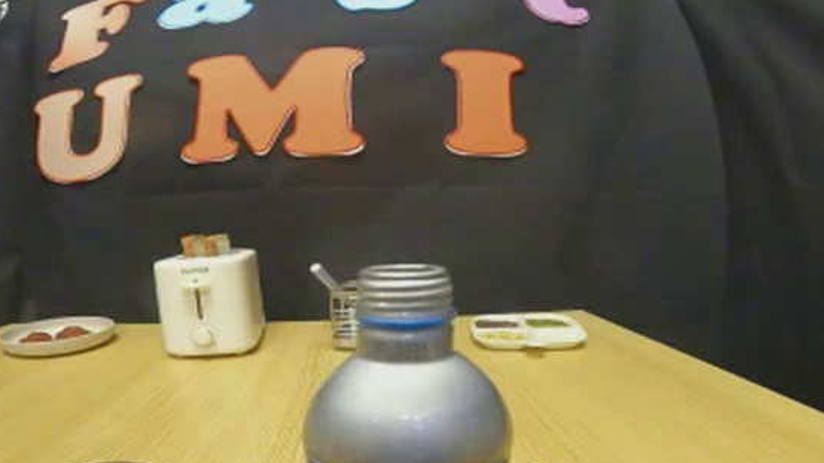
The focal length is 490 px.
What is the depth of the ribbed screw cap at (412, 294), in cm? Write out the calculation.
Physical size ~ 2.8 cm
Edges: (360, 294), (451, 294)
Size in pixels = 451 - 360 = 91 px
Depth = focal length * physical size / size in pixels = 490 * 2.8 / 91 = 15.1 cm
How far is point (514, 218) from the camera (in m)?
0.948
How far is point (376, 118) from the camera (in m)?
0.938
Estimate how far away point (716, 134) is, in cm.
88.3
